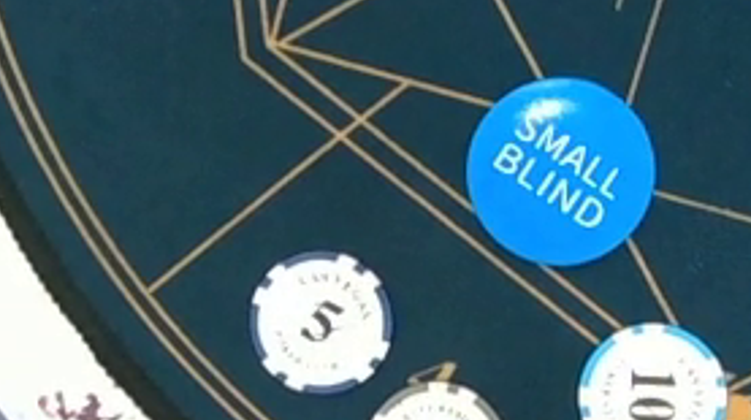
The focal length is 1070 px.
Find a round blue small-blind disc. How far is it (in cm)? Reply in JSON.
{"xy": [557, 163], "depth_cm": 28.5}
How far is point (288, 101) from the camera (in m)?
0.29
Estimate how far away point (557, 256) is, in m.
0.29
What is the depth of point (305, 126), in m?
0.29
